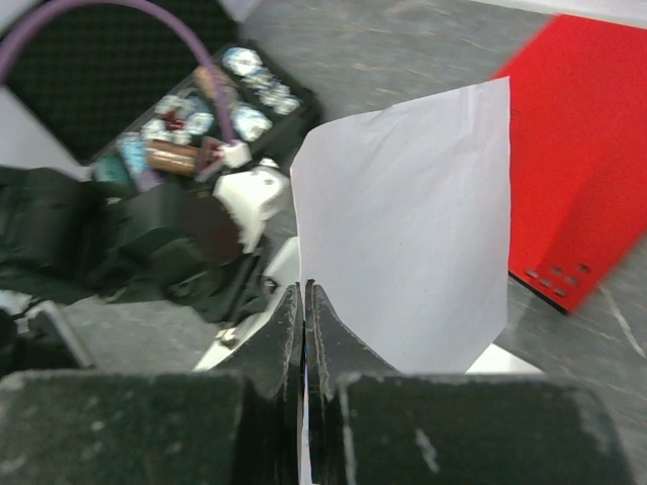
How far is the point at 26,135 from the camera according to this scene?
694 millimetres

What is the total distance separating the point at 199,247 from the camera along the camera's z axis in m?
0.287

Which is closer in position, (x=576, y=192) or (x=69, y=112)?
(x=576, y=192)

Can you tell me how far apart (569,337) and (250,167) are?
1.068ft

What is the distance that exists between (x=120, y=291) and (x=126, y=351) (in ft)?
0.920

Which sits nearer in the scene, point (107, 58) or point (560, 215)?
point (560, 215)

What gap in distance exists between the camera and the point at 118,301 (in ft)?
1.058

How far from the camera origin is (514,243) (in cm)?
42.4

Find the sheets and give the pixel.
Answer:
(410, 223)

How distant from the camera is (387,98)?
1.907 ft

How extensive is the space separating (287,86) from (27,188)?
0.395 m

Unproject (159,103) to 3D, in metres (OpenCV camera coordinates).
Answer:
(-0.255, -0.216, 0.669)

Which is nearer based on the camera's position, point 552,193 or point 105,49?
point 552,193

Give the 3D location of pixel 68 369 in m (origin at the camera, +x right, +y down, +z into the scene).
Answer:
(-0.334, 0.166, 0.557)

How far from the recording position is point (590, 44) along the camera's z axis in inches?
19.45

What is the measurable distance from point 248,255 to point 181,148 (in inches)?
9.86

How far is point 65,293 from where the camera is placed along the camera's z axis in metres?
0.293

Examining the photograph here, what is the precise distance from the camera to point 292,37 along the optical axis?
71.3cm
